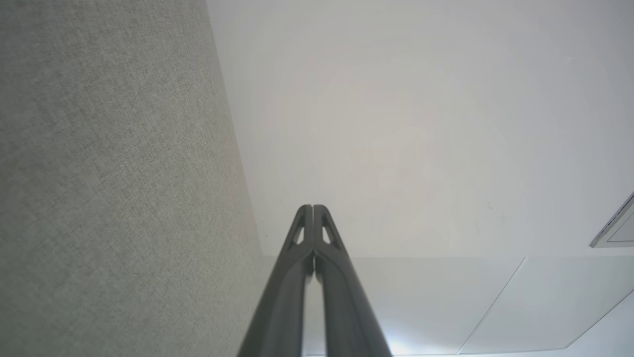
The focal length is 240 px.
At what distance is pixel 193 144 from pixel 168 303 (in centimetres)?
14.5

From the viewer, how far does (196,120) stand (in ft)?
0.833

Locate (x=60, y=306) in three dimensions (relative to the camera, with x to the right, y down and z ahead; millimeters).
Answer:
(-133, 70, 118)

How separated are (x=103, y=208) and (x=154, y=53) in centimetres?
12.4

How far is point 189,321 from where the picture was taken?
231mm

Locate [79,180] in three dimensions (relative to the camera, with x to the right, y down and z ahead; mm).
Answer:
(-130, 5, 129)

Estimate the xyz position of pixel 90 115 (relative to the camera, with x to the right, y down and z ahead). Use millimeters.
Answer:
(-129, -32, 134)

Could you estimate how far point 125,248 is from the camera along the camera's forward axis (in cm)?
15.9

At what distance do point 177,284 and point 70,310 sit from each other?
9.4 centimetres

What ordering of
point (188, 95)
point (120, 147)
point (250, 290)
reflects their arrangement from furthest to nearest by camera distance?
point (250, 290) → point (188, 95) → point (120, 147)

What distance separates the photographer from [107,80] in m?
0.145

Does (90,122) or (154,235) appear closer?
(90,122)

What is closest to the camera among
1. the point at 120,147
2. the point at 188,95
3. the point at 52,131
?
the point at 52,131

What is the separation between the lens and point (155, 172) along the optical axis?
18.6cm

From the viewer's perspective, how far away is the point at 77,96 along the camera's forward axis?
4.96 inches

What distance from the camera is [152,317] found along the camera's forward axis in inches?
7.22

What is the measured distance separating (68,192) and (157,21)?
0.150 meters

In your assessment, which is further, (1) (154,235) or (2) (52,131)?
(1) (154,235)

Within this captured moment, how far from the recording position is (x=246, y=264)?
41.1 centimetres

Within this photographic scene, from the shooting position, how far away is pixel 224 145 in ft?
1.063

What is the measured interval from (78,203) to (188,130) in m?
0.121

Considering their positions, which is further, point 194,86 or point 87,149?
point 194,86

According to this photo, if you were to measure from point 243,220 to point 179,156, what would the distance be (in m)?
0.215
